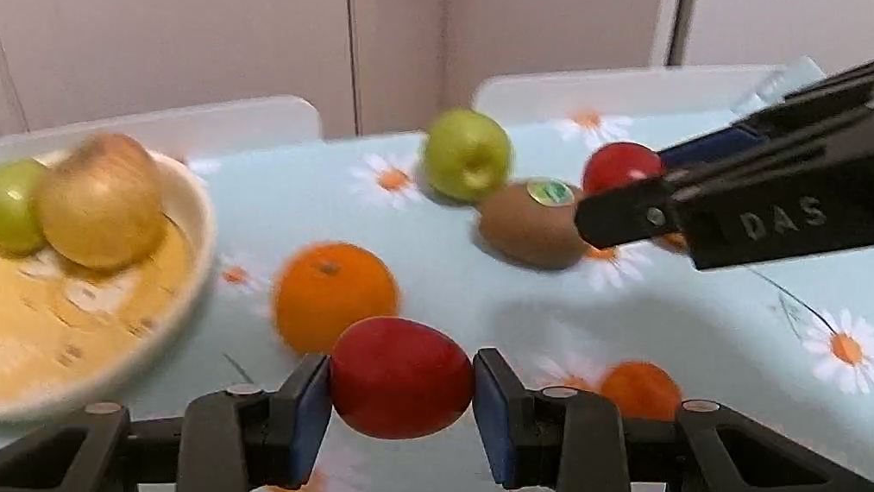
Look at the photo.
* **closer: the green apple at column 467, row 158 or the small orange at column 328, row 287:** The small orange.
* **the green apple at column 467, row 158 physical width:** 4.9 centimetres.
* **less depth (the pale blue daisy-print cloth vs the red fruit at column 400, row 380):** The red fruit.
